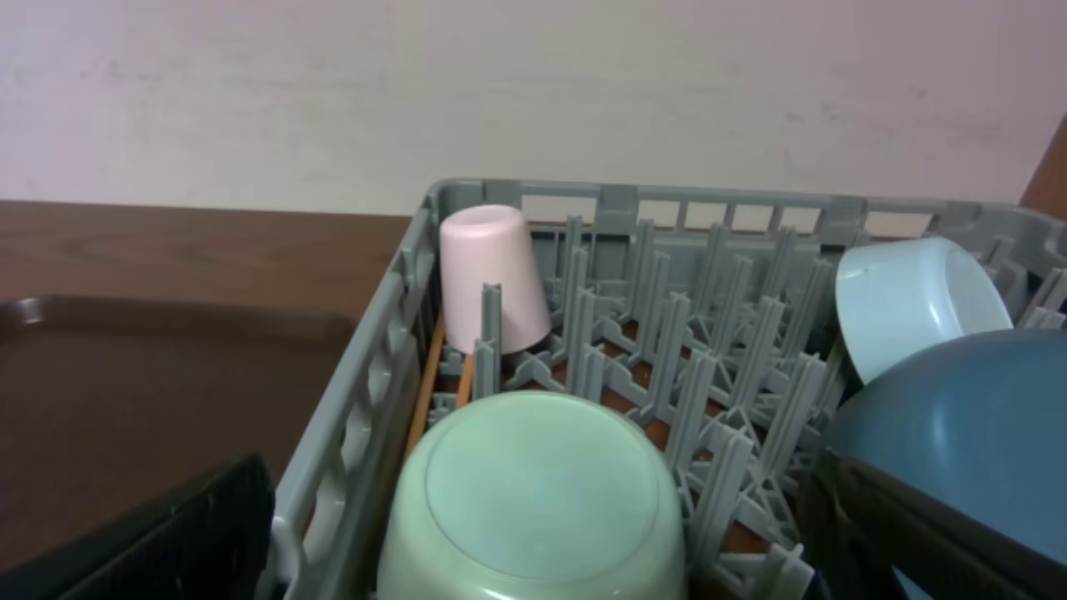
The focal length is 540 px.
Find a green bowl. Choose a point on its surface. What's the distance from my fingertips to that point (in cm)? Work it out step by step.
Where the fingertips would meet: pixel (527, 496), depth ≈ 9.5 cm
Green bowl: pixel (541, 499), depth ≈ 17.4 cm
Ahead = object depth − fingertip depth = 17.4 − 9.5 = 7.9 cm
Right of the fingertips ≈ 0.4 cm
Down from the fingertips ≈ 3.0 cm
Straight-line distance = √(ahead² + right² + down²) = √(7.9² + 0.4² + 3.0²) = 8.5 cm
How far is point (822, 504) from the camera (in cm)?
8.7
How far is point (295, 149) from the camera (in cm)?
58.1
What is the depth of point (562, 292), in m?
0.43
